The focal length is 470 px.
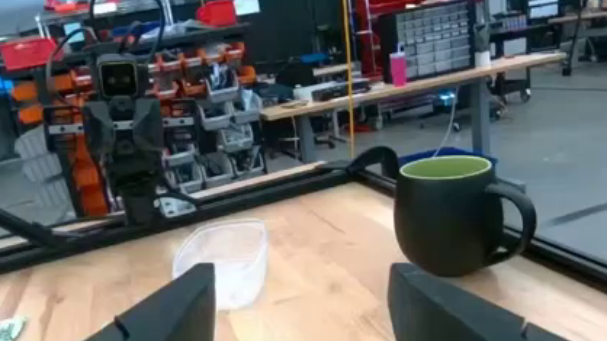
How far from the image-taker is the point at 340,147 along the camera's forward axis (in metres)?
4.23

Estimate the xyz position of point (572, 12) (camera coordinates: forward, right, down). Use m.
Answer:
(5.495, 2.890, -1.700)

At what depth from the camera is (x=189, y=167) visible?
7.678ft

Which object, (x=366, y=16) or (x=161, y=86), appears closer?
(x=161, y=86)

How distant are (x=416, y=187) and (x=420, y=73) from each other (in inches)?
92.64

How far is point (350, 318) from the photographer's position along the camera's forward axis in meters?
0.43

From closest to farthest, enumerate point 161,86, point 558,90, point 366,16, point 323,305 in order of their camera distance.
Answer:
point 323,305 → point 161,86 → point 366,16 → point 558,90

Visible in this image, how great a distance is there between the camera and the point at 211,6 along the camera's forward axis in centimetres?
233.2

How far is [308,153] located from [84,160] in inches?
49.30

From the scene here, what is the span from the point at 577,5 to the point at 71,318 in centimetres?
624.8

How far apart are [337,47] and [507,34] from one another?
1.65 m

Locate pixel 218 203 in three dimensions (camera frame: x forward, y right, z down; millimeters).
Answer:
(755, -140, 55)

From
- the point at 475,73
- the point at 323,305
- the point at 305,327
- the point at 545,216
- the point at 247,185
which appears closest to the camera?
the point at 305,327

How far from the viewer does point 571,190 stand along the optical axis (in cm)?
275.4

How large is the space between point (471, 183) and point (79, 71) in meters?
2.33

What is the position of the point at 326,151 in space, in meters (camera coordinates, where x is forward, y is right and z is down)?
(4.092, 0.179, -0.155)

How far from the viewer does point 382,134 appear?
4.49 metres

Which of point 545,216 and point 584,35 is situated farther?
point 584,35

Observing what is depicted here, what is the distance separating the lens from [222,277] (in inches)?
20.47

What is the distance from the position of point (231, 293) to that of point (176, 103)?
191.8 centimetres

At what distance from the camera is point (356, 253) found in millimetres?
559

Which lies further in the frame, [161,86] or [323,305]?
[161,86]

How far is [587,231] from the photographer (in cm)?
225.6
